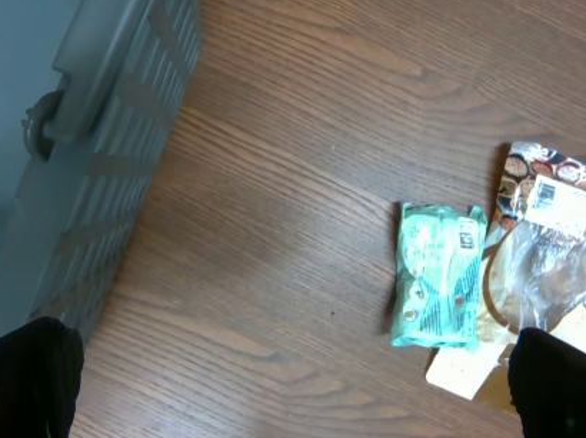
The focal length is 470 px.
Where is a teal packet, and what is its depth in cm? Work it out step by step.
Location: (442, 233)
Edges: (433, 347), (443, 207)
Size in the image = sqrt((443 - 433)**2 + (347 - 207)**2) = 140 px
Real size ~ 11.5 cm
Distance = focal length * real size / size in the image = 470 * 11.5 / 140 = 38.6 cm
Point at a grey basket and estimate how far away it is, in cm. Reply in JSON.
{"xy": [17, 29], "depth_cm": 38.2}
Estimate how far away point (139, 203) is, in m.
0.370
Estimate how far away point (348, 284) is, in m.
0.409
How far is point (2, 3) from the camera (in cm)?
38.2
